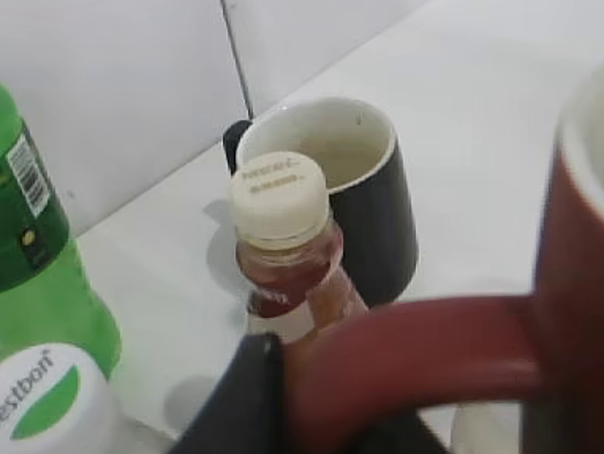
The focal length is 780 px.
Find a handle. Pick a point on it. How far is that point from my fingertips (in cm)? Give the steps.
Where the fingertips would meet: at (305, 417), depth ≈ 12.0 cm
Handle: at (415, 347), depth ≈ 8.3 cm
Forward = object depth - fingertip depth = 8.3 - 12.0 = -3.7 cm
Right of the fingertips ≈ 1.1 cm
Down from the fingertips ≈ -1.8 cm
Straight-line distance = √(forward² + right² + down²) = √((-3.7)² + 1.1² + (-1.8)²) = 4.3 cm
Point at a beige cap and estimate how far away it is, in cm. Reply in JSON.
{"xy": [282, 200], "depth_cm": 24.6}
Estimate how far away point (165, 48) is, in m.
0.489
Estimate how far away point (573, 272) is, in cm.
7.6
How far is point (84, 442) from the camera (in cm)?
18.0
